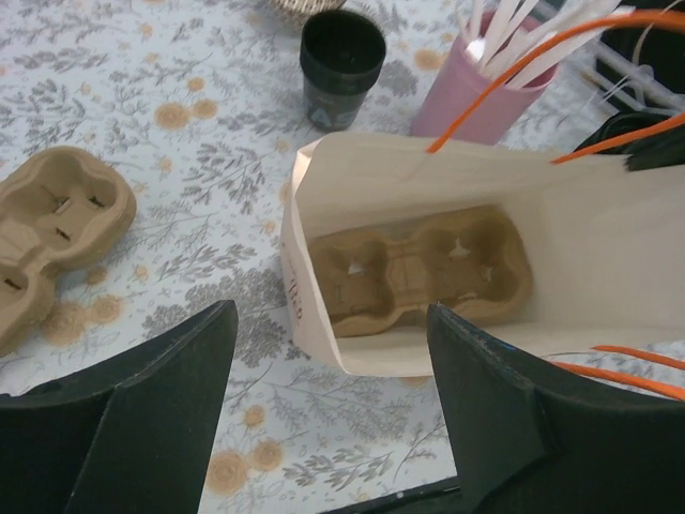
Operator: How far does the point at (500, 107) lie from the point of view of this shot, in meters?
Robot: 0.418 meters
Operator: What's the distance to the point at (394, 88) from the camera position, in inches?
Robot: 22.4 inches
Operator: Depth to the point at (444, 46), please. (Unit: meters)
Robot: 0.607 meters
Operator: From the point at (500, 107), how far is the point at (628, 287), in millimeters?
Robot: 220 millimeters
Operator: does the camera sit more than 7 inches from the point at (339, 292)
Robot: yes
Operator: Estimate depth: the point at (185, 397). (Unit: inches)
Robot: 4.0 inches
